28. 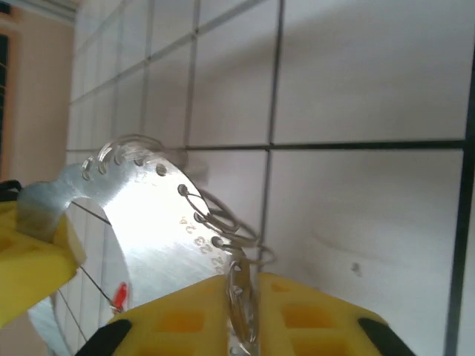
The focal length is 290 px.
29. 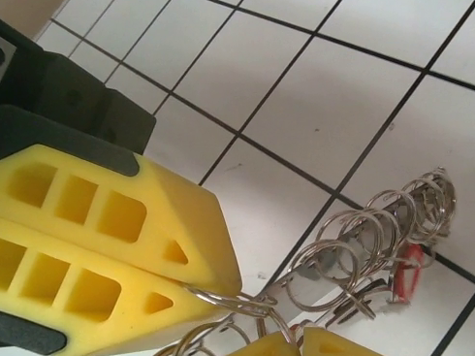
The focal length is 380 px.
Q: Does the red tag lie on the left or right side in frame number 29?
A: right
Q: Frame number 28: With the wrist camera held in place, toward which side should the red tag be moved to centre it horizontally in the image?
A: right
